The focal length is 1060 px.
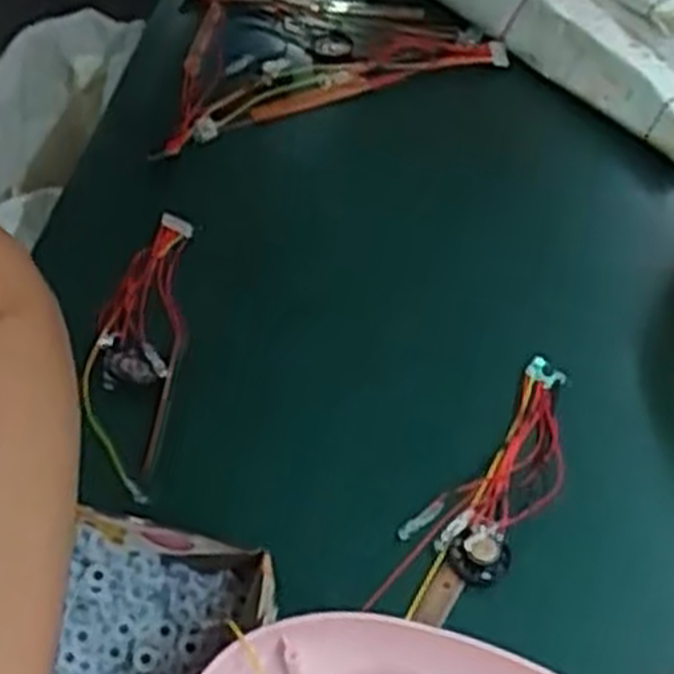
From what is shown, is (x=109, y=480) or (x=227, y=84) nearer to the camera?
(x=109, y=480)

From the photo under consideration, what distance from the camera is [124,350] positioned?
53.2 centimetres

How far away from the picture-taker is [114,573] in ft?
1.41

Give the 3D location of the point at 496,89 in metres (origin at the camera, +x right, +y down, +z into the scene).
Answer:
(0.102, -0.157, 0.690)

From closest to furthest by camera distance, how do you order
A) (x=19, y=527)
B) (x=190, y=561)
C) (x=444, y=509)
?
(x=19, y=527) → (x=190, y=561) → (x=444, y=509)

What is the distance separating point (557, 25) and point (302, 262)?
0.741ft

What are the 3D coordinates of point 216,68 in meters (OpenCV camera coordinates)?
(-0.079, -0.175, 0.711)

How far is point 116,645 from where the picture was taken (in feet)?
1.38

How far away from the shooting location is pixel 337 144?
673 mm

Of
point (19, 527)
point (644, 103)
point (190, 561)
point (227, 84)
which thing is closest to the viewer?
point (19, 527)

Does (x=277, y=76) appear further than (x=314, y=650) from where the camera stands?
Yes

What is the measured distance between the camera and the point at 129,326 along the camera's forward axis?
554 millimetres

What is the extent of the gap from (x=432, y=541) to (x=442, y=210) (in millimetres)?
238

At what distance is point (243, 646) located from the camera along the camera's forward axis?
359 mm

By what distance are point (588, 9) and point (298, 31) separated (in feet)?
0.64

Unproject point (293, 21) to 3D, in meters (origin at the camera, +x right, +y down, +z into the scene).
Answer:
(-0.030, -0.218, 0.753)

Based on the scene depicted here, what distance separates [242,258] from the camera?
623 mm

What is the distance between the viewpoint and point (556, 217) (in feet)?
1.97

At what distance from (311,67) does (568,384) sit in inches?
11.73

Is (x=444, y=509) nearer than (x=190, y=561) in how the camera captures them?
No

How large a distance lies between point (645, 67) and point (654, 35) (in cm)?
4.1

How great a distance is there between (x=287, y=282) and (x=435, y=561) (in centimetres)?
21.0

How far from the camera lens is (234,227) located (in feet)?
2.07
